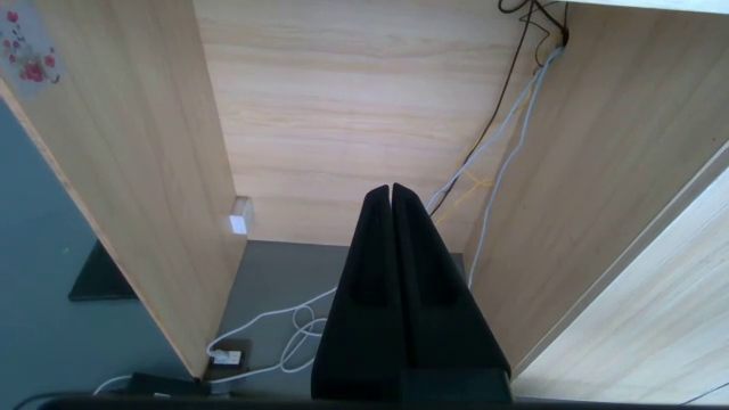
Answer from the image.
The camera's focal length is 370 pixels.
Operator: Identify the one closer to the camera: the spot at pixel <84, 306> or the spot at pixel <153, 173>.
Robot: the spot at pixel <153, 173>
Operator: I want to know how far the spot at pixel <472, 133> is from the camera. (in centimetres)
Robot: around 96.5cm
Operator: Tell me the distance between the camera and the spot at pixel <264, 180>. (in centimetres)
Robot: around 109.8cm
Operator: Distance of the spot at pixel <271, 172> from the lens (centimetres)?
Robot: around 107.5cm
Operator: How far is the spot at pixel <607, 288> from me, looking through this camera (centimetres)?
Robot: around 61.2cm
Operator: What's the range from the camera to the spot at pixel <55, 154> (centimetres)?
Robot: around 47.1cm
